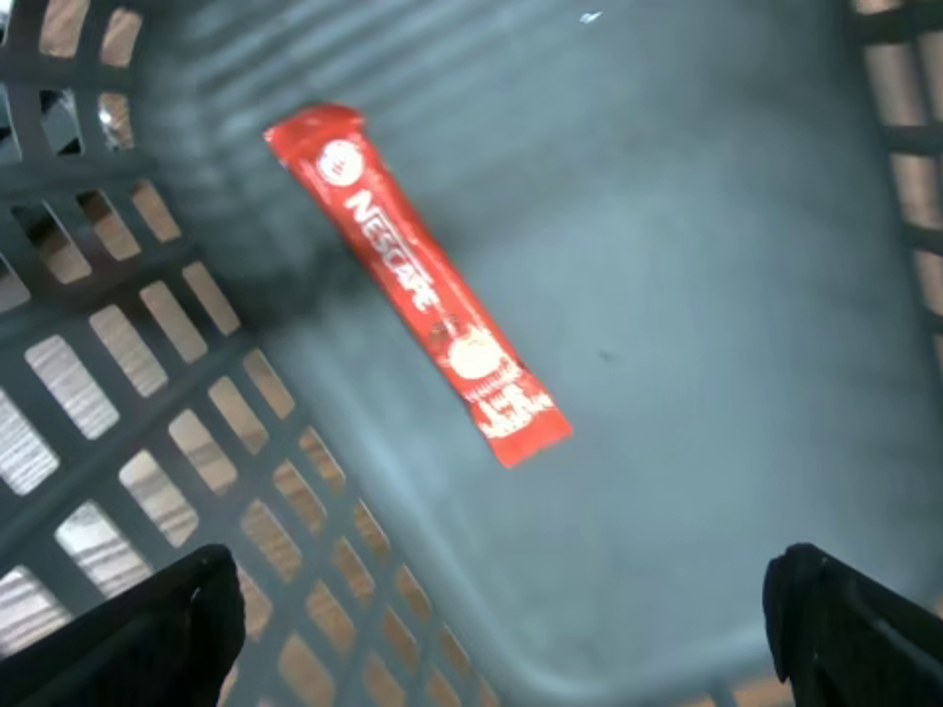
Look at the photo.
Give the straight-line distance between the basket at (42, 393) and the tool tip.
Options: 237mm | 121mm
121mm
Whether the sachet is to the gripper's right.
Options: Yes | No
No
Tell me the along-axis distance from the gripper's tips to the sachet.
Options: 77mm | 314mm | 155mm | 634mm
155mm
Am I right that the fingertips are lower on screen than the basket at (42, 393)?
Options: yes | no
yes
